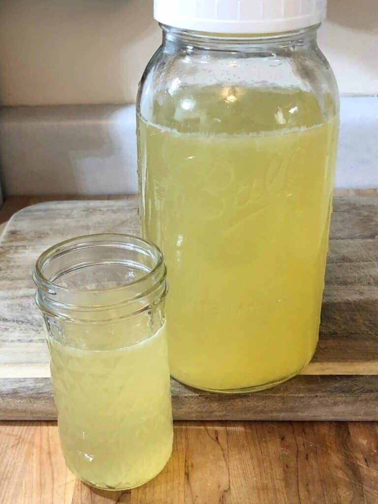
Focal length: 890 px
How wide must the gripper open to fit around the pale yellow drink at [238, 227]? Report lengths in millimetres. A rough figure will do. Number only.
102
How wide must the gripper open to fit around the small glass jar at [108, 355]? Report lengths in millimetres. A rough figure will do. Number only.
62
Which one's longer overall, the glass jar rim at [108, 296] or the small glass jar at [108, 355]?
small glass jar
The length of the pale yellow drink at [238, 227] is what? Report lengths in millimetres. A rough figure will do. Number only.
166
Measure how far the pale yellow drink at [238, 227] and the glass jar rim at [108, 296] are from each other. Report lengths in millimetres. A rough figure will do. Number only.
84
